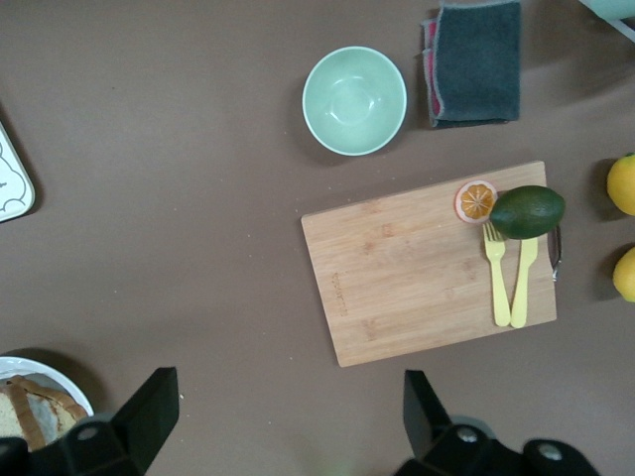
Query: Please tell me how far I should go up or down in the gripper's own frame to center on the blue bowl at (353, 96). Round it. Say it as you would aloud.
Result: Up twenty centimetres
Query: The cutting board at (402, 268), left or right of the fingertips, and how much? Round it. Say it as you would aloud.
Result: Right thirteen centimetres
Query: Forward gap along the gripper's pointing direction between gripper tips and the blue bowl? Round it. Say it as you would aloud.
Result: Thirty-four centimetres
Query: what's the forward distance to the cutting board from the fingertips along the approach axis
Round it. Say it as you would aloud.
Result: Thirty-seven centimetres
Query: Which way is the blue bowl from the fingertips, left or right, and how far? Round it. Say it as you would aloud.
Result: Right six centimetres
